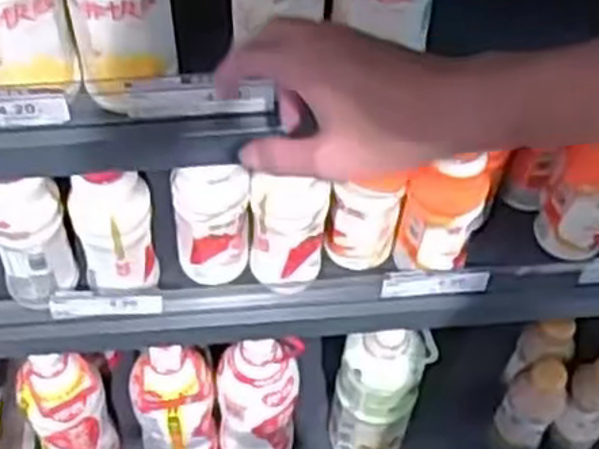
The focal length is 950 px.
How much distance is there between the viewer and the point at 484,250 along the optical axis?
3.158 ft

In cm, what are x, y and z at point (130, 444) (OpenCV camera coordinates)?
(-21.5, 27.9, 120.4)

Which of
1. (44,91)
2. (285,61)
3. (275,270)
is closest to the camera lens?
(285,61)

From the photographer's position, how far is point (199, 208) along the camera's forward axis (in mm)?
806

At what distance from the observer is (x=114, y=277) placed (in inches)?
33.73

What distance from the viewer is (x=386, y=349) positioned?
99.7 centimetres

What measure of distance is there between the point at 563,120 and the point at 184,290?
0.506m

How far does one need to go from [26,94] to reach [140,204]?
186mm

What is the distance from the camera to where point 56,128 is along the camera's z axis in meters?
0.646

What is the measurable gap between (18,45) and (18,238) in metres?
0.239

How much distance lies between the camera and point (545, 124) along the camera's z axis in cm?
43.8

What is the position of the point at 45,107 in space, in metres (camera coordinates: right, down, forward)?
(-0.171, -0.079, 0.634)

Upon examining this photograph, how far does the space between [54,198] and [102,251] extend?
0.062 metres

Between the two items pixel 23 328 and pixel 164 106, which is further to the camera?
pixel 23 328

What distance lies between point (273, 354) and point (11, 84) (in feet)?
1.497

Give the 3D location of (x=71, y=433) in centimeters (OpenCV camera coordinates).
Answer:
(-25.0, 22.8, 103.3)

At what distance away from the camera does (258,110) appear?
65.8cm

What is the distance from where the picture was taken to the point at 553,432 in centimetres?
119.0

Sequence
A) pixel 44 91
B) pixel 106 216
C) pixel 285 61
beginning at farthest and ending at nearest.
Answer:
pixel 106 216 > pixel 44 91 > pixel 285 61

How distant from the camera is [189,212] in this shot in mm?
808

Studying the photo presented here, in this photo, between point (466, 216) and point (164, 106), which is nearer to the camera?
point (164, 106)

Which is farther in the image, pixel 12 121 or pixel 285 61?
pixel 12 121

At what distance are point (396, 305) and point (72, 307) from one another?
0.303 m
